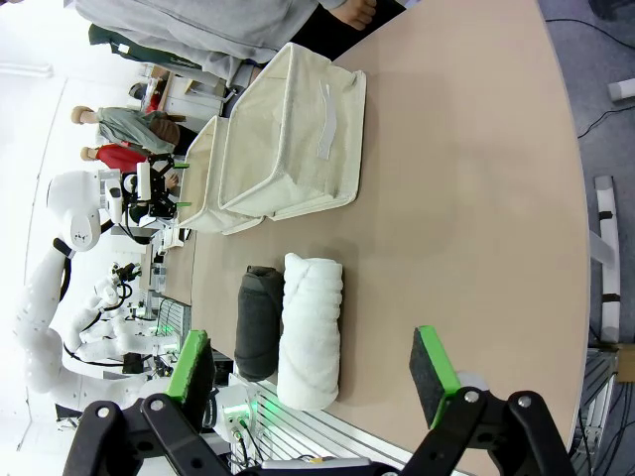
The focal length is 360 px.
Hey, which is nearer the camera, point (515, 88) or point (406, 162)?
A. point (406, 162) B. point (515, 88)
B
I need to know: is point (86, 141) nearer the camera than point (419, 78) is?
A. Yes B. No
B
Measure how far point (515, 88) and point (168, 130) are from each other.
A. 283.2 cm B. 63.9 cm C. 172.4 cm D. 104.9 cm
A
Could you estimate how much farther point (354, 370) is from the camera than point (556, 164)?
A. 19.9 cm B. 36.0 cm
A
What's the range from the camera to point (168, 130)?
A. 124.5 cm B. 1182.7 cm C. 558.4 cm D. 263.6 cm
D
